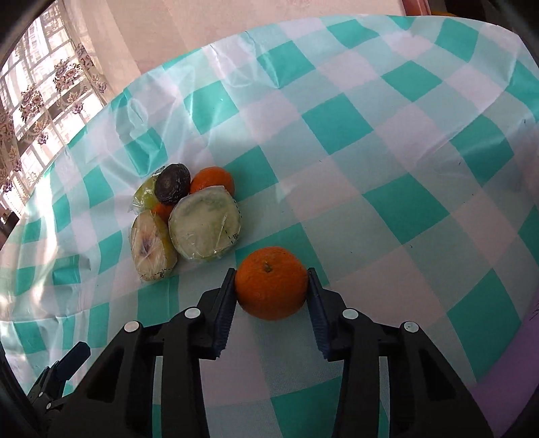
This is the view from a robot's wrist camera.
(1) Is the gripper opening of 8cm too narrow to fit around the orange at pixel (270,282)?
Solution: no
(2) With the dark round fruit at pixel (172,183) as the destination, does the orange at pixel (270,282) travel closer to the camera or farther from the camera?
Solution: farther
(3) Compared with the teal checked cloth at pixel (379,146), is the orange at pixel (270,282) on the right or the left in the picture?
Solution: left
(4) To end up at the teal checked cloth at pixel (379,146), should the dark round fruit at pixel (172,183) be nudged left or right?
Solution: right
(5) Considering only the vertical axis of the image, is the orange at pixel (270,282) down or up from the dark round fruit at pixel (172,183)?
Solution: down
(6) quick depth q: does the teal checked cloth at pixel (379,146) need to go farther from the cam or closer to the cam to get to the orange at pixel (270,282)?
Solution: closer
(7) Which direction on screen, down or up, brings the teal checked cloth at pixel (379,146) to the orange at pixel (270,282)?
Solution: down
